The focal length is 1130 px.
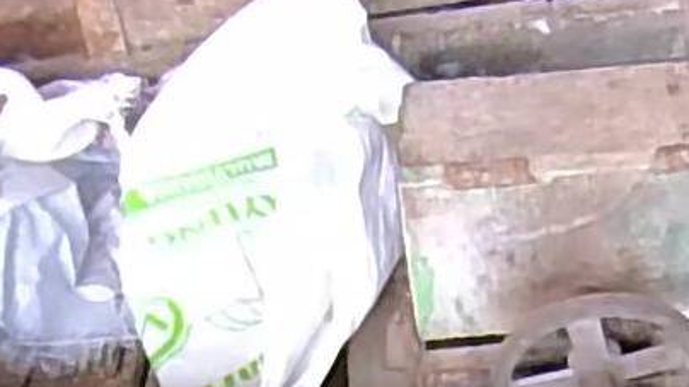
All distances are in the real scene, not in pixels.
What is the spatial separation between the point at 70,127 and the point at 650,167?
37.43 inches

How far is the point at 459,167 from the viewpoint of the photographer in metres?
1.034

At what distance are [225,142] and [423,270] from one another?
24.02 inches

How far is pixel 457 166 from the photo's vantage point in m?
1.034

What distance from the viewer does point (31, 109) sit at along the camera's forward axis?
1.689 meters

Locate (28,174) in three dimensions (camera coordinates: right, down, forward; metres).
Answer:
(-0.442, -0.026, 1.622)

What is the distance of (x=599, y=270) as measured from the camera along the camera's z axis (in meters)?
1.118

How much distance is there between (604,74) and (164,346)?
1.941 feet

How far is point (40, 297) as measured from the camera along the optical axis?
158.3 centimetres

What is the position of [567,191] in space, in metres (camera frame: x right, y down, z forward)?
(0.208, -0.002, 1.044)

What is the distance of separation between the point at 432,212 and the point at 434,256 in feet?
0.187

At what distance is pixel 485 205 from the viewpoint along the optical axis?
1061 millimetres

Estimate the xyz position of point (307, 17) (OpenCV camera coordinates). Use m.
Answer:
(-0.052, -0.254, 1.649)

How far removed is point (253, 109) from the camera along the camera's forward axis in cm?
165.4

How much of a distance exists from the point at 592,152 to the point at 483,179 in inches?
4.03

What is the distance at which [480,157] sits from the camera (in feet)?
3.367

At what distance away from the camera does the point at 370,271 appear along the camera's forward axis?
1.197 m
